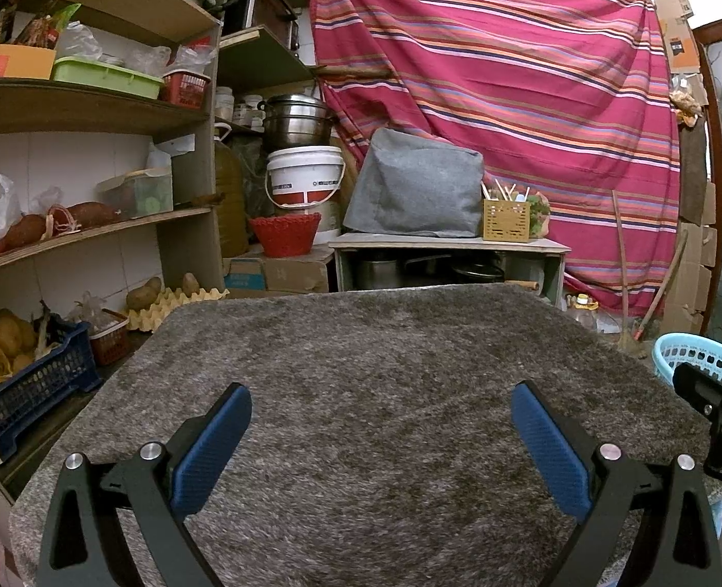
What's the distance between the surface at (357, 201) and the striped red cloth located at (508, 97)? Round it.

roughly 80 cm

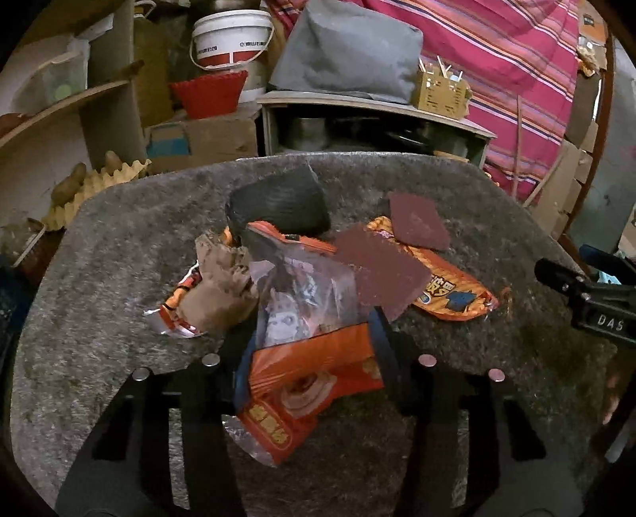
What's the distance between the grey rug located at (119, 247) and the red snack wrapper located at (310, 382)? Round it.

roughly 24 cm

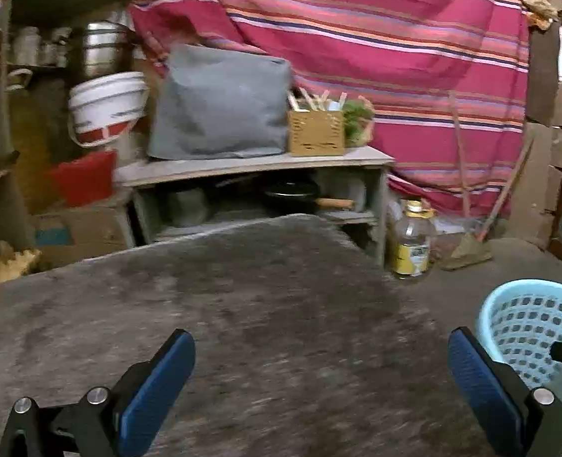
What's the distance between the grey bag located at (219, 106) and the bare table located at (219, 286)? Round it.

roughly 61 cm

